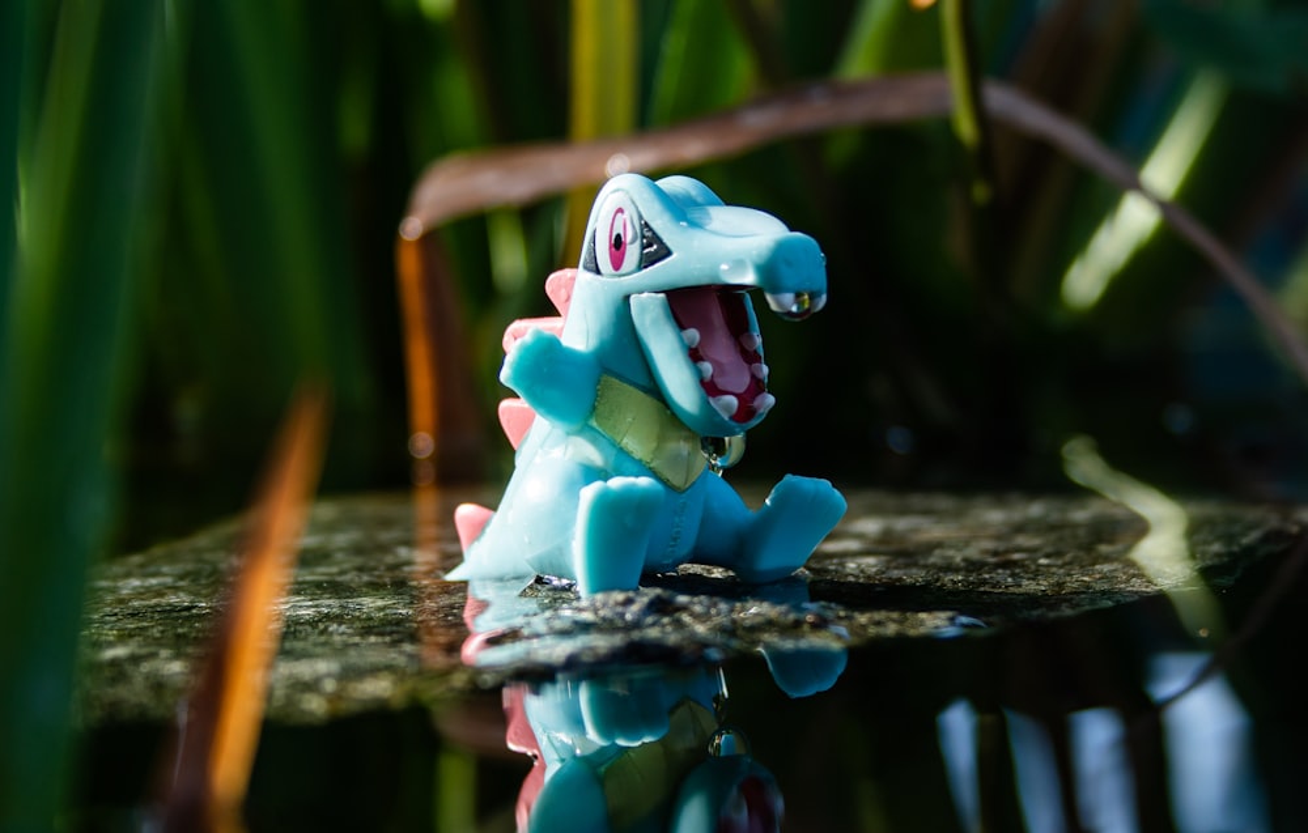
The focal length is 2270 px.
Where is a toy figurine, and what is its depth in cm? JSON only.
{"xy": [650, 402], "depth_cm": 22.3}
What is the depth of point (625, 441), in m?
0.22
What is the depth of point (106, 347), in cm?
15.9
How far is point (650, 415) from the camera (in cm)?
22.2
